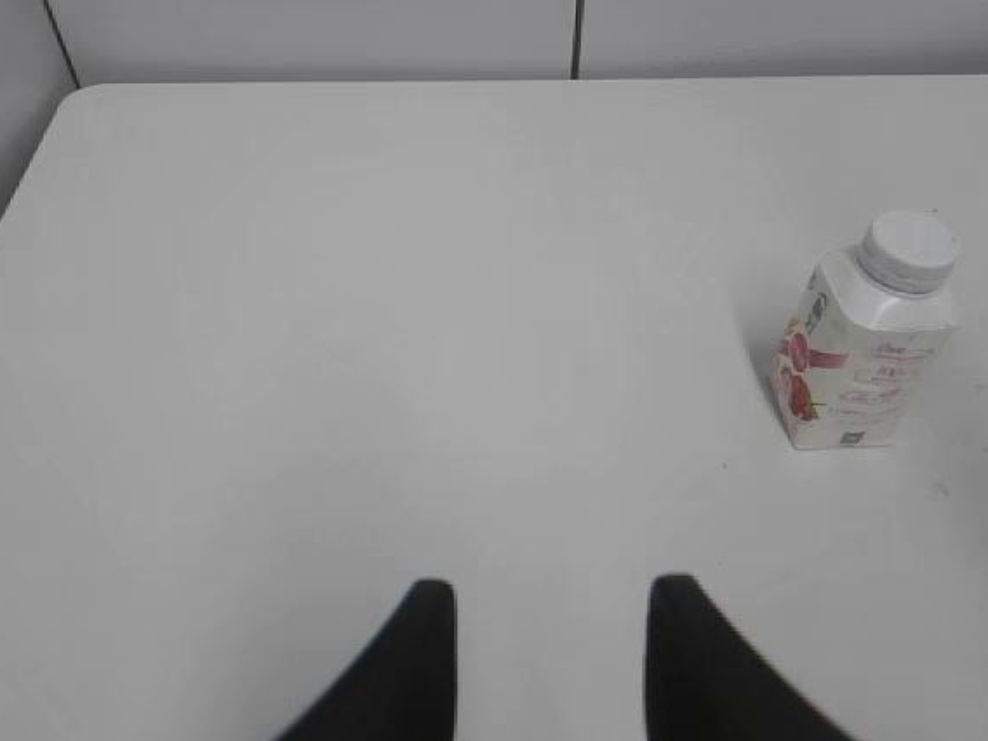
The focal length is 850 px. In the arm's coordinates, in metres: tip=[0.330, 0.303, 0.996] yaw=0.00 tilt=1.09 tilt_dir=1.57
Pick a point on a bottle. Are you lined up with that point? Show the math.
Bottle: at (860, 366)
Spot straight below the gripper: below the image
Error right in the image ≈ 0.142 m
Error up in the image ≈ 0.213 m
Image right, in the arm's axes = (cos(yaw), sin(yaw)) = (cos(0.00), sin(0.00)) = (1.000, 0.000)
Image up, in the arm's axes = (-sin(yaw), cos(yaw)) = (0.000, 1.000)
Move = error right × image right + error up × image up = 0.142 × (1.000, 0.000) + 0.213 × (0.000, 1.000) = (0.142, 0.213) m
Target = tip + move = (0.330, 0.303) + (0.142, 0.213) = (0.472, 0.516) m
Distance to move = √(0.142² + 0.213²) = 0.256 m
Lined up (within 0.02 m)? 0.256 ≥ 0.02, so no
